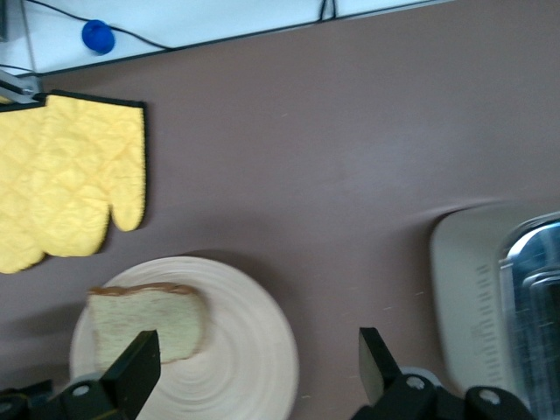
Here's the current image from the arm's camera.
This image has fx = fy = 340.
1. Is the plate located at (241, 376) to the gripper's left or to its right?
Left
2. The plate — how far ahead of the fingertips along the approach axis? Answer in cm.
About 28.3 cm
3. Up-down offset from the TCP line to the plate, per the wrist camera? Answer in cm.
20.4 cm down
